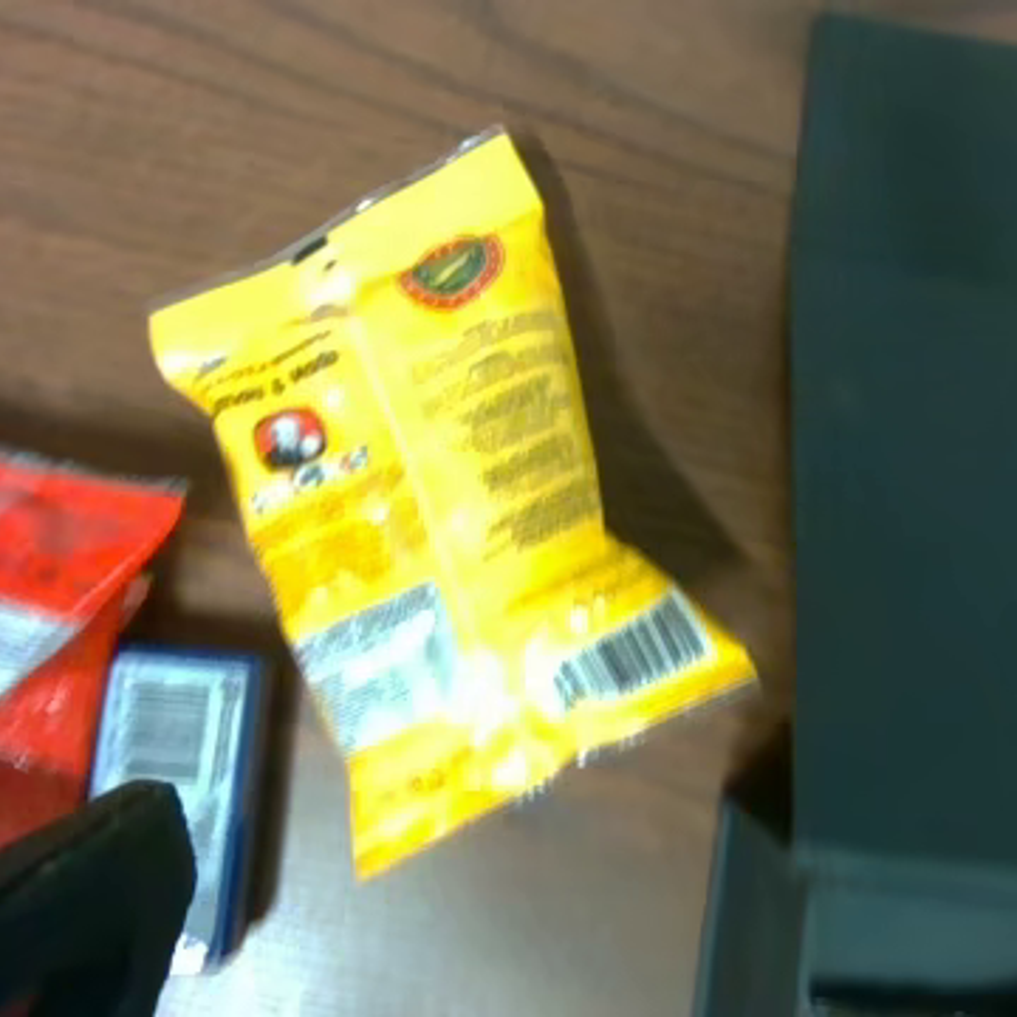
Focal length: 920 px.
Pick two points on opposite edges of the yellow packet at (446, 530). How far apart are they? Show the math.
Actual size ≈ 16.3 cm
Endpoints: (313, 236), (556, 771)
Size in the image = √((556 − 313)² + (771 − 236)²) = 588 px
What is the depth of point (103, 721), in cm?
22.9
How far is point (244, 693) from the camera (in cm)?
23.3
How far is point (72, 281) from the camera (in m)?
0.264
